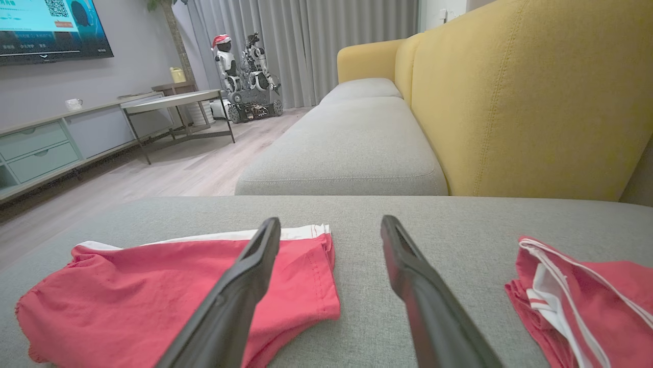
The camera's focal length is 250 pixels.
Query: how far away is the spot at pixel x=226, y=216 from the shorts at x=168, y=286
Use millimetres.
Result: Looks like 181 mm.
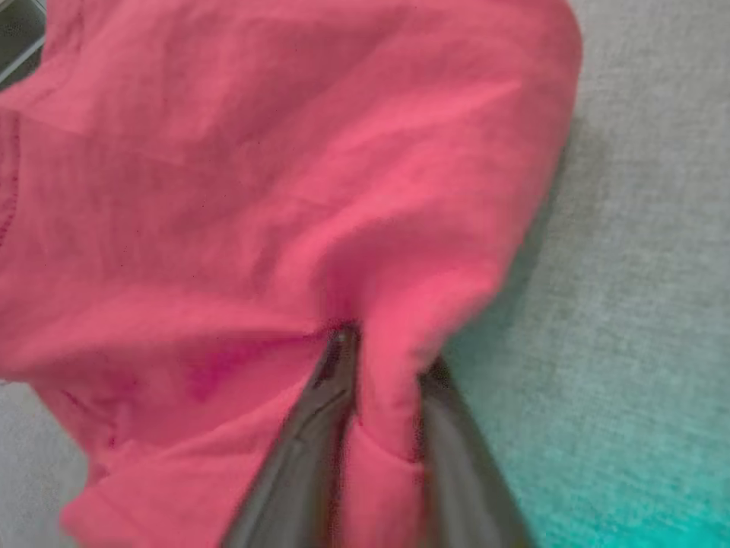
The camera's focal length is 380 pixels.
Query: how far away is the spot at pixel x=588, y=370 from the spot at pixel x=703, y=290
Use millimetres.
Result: Looks like 27 mm.
